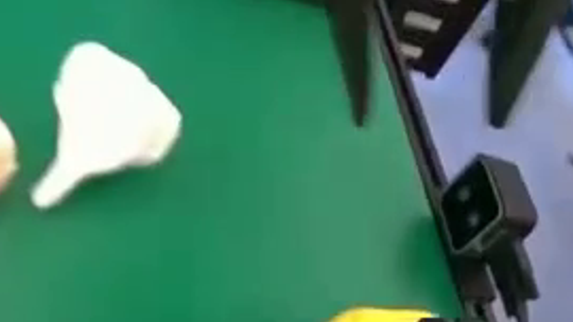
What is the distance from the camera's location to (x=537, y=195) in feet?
6.201

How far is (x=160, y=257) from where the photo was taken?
1.027ft

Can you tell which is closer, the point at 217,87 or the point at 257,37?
the point at 217,87

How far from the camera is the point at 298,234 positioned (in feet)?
1.157

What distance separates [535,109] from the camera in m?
2.243

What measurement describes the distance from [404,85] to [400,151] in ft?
0.227

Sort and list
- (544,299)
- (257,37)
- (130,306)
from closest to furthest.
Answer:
1. (130,306)
2. (257,37)
3. (544,299)

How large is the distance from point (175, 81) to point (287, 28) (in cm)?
11.0

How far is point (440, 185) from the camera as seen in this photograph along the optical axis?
0.419 metres

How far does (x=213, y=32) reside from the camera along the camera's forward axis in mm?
439

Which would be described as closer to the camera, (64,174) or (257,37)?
(64,174)

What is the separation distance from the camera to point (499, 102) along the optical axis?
24.5 cm

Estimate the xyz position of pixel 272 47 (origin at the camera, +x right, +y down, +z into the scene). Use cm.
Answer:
(-0.7, -7.2, 45.3)

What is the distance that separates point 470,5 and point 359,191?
0.472 m

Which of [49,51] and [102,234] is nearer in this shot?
[102,234]

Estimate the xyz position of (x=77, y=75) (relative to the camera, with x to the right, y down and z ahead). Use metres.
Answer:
(-0.086, -0.035, 0.303)

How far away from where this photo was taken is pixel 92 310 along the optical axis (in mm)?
283

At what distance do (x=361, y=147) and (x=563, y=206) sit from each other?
166.5 centimetres

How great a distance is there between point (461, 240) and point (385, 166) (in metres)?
0.075

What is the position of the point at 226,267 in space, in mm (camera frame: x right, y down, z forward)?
(-27, 50, 322)

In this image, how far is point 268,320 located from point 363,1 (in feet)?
0.506

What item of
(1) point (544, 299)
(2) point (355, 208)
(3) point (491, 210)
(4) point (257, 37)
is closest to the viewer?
(3) point (491, 210)

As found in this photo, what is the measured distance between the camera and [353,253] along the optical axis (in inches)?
14.09
